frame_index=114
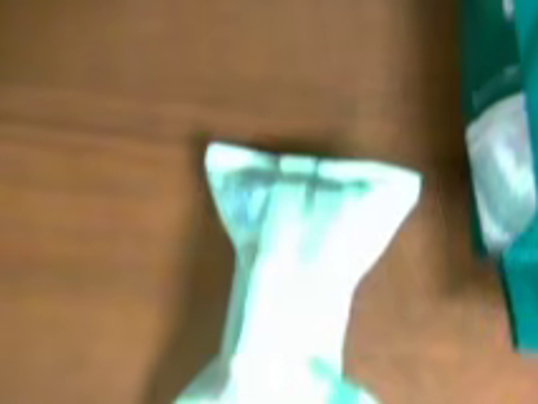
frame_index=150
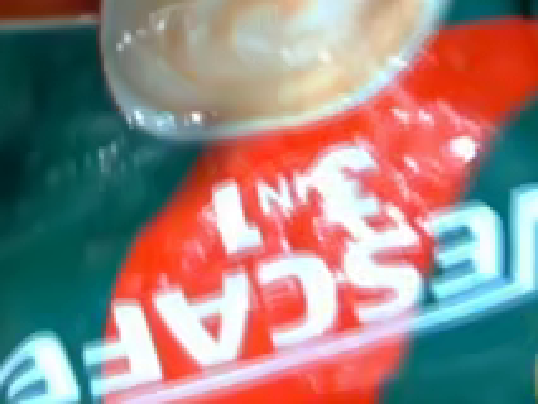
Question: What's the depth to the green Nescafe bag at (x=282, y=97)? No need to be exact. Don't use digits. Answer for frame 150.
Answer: thirteen centimetres

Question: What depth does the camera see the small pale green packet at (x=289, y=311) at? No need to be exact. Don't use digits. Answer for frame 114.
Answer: thirty-one centimetres

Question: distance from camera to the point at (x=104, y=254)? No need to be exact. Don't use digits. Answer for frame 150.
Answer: thirteen centimetres

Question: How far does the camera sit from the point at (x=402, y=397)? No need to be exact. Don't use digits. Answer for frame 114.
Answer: thirty-four centimetres

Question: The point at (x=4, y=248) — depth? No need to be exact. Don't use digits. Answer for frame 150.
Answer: thirteen centimetres

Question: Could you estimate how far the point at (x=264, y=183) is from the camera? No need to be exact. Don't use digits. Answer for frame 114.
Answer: thirty-three centimetres

